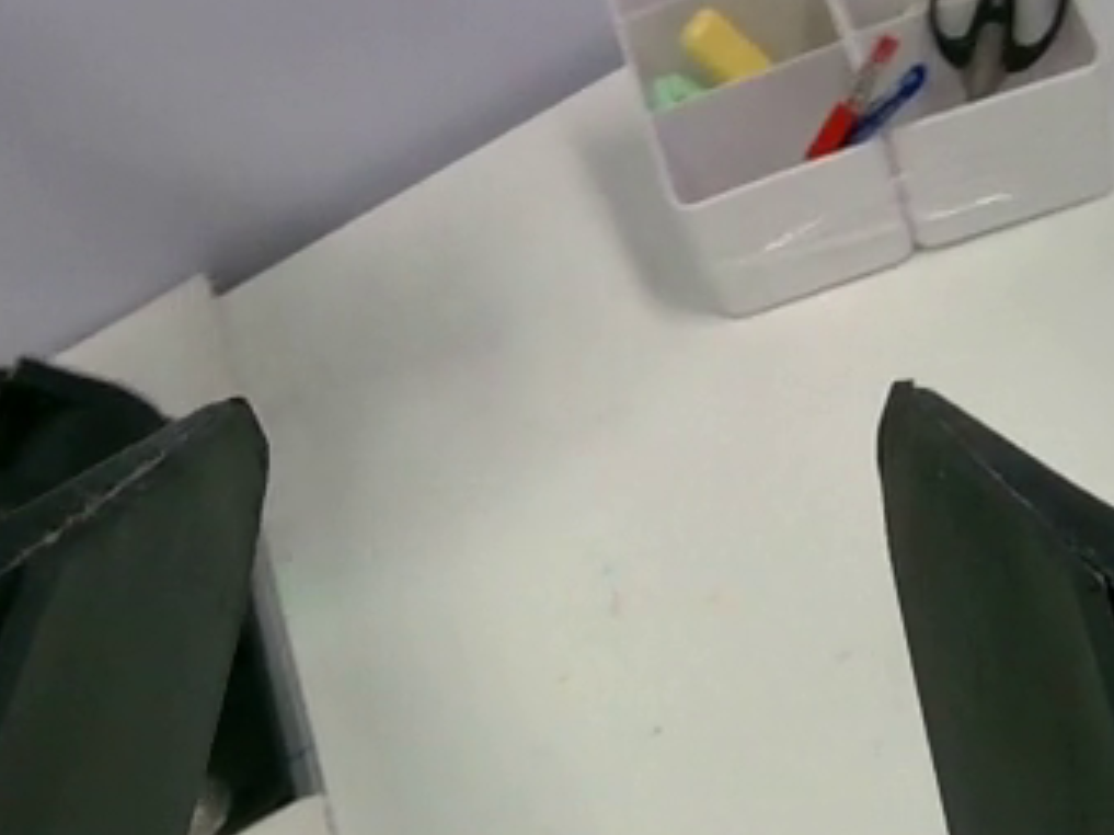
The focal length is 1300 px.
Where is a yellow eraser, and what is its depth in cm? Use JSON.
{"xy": [727, 57], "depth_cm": 56.2}
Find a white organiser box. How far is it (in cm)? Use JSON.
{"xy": [780, 228], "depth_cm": 55.7}
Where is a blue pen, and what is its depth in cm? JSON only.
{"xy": [911, 83], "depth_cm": 53.0}
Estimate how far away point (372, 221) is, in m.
0.766
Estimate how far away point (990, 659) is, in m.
0.107
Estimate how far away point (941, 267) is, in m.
0.568
